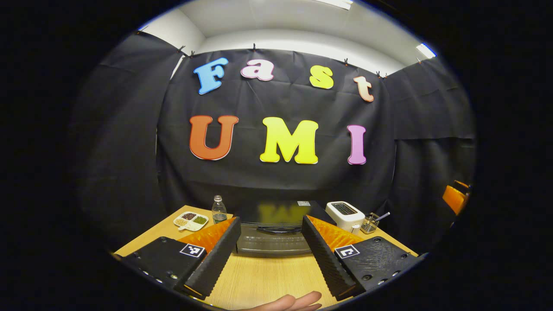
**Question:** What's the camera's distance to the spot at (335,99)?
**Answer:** 0.778m

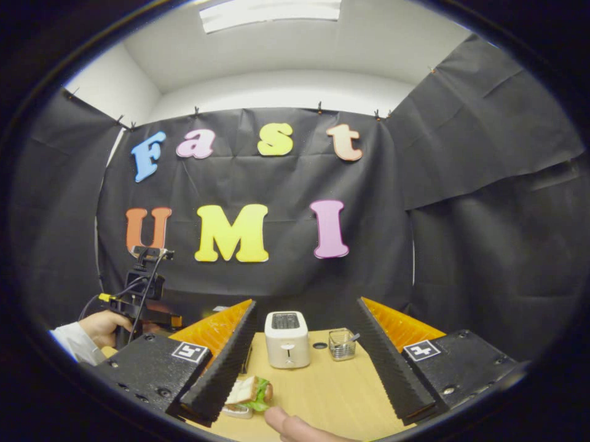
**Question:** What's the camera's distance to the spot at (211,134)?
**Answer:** 1.017m

